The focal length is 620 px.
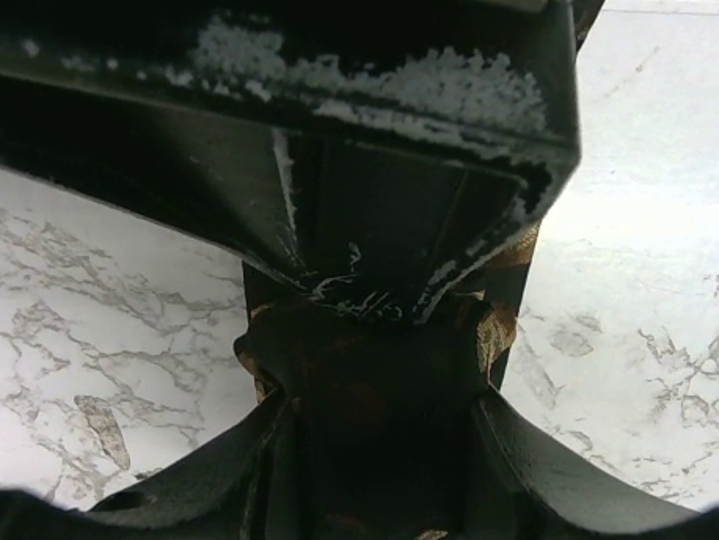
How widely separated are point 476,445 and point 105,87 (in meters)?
0.08

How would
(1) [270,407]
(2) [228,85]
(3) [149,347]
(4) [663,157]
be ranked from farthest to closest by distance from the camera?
1. (3) [149,347]
2. (4) [663,157]
3. (1) [270,407]
4. (2) [228,85]

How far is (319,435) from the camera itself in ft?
0.39

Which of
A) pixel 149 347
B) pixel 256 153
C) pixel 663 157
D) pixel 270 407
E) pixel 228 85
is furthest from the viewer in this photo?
pixel 149 347

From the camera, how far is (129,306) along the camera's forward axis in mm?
164

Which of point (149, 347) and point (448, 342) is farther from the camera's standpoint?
point (149, 347)

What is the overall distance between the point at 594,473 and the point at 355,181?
52 millimetres

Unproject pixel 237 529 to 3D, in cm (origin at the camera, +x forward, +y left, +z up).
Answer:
(6.8, 1.4, -2.9)

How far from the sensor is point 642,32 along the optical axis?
0.439ft

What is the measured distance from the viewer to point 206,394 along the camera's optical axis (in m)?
0.17

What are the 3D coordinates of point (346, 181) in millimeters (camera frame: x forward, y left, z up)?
(69, 1, 10)

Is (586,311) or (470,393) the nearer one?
(470,393)

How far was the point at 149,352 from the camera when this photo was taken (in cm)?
16.9

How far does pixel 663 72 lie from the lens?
136 millimetres

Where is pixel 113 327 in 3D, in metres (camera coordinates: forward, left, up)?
(0.166, 0.065, -0.015)

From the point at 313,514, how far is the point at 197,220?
0.199 feet

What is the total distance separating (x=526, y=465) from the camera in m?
0.08

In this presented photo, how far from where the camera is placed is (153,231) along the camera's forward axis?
156 millimetres

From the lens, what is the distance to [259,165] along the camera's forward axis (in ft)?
0.25

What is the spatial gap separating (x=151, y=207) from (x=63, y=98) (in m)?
0.02

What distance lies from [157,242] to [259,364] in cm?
4.6
